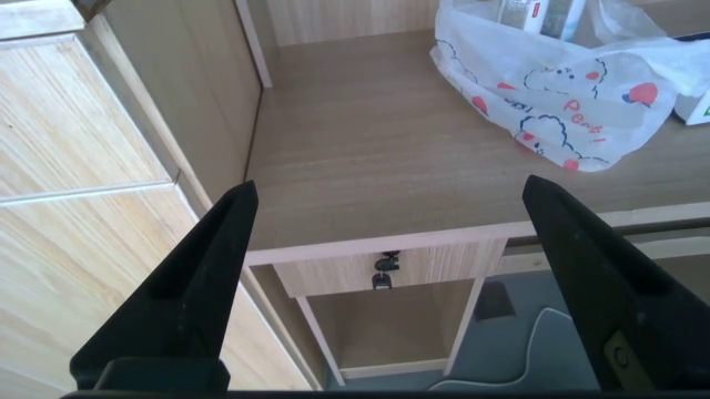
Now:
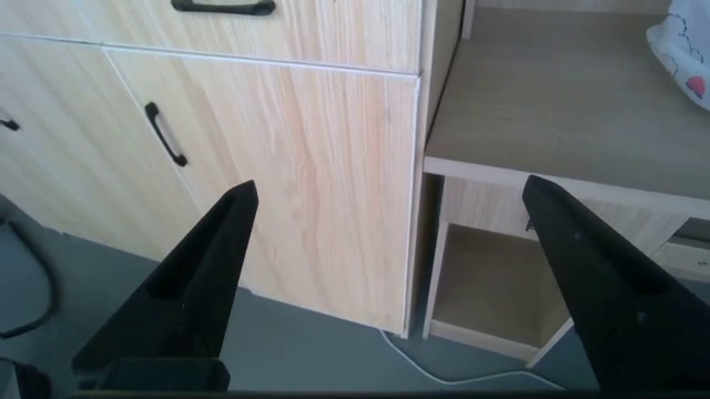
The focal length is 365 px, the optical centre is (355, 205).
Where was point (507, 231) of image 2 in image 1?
[360, 287]
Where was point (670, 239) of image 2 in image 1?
[504, 254]
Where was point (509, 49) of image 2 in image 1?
[314, 91]
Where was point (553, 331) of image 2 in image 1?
[452, 342]
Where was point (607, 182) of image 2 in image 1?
[426, 227]
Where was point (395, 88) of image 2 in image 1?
[155, 199]
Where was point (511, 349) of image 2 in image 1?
[425, 366]
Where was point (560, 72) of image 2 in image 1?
[367, 107]
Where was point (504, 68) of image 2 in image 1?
[311, 115]
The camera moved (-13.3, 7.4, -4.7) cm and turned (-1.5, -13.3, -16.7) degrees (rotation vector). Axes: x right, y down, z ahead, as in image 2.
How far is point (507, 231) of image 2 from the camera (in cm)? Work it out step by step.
In image 1: (360, 287)
Lens distortion: small
With the camera's turn undone = (360, 287) rotated by (1.5, 13.3, 16.7) degrees = (422, 289)
Disparity in x = 422 - 507 = -85 px
Pixels from centre = 422 - 355 = 67 px
Depth = (focal length * move right - pixels from centre * move ahead) / disparity = (365 * (-13.3) - 67 * (-4.7)) / (-85) = (-4854.5 - (-314.9)) / (-85) = -4539.6 / (-85) = 53.4 cm
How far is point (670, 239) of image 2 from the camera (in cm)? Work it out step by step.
In image 1: (504, 254)
Lens distortion: small
With the camera's turn undone = (504, 254) rotated by (1.5, 13.3, 16.7) degrees = (590, 309)
Disparity in x = 590 - 670 = -80 px
Pixels from centre = 590 - 355 = 235 px
Depth = (focal length * move right - pixels from centre * move ahead) / disparity = (365 * (-13.3) - 235 * (-4.7)) / (-80) = (-4854.5 - (-1104.5)) / (-80) = -3750 / (-80) = 46.9 cm
